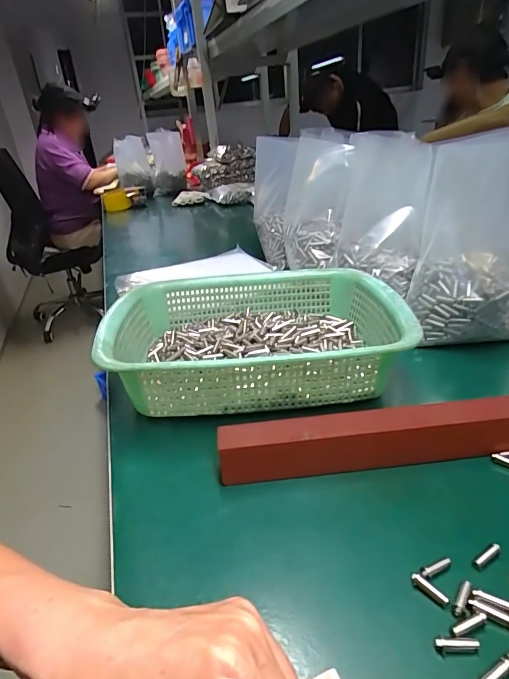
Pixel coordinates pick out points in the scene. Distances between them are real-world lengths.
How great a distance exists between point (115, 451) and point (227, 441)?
0.376 ft

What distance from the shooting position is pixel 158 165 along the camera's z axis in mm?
1588

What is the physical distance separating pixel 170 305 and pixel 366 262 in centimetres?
25.6

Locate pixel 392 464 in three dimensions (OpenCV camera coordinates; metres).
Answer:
(0.108, 0.099, 0.330)

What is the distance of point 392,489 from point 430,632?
9.9cm

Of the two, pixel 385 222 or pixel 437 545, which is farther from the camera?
pixel 385 222

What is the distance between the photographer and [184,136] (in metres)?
1.754

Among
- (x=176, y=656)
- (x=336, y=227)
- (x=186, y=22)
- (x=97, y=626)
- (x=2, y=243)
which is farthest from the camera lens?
(x=2, y=243)

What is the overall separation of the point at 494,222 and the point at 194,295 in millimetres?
366

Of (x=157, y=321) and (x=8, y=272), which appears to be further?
(x=8, y=272)

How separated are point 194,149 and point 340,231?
1.330 meters

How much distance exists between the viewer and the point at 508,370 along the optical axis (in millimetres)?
476

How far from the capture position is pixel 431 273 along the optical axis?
1.571ft

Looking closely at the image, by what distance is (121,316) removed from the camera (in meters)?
0.446

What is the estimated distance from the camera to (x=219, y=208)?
4.593ft

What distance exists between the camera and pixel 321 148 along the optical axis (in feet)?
2.184

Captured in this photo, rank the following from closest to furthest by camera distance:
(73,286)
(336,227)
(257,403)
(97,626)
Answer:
(97,626)
(257,403)
(336,227)
(73,286)

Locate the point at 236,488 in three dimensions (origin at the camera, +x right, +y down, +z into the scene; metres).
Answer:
(-0.014, 0.115, 0.322)

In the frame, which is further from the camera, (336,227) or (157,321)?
(336,227)

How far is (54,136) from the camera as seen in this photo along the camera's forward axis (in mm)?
1896

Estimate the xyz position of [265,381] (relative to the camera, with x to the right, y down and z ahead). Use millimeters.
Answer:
(9, 36, 365)

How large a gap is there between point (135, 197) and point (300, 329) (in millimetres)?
1150

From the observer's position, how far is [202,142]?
5.583 feet
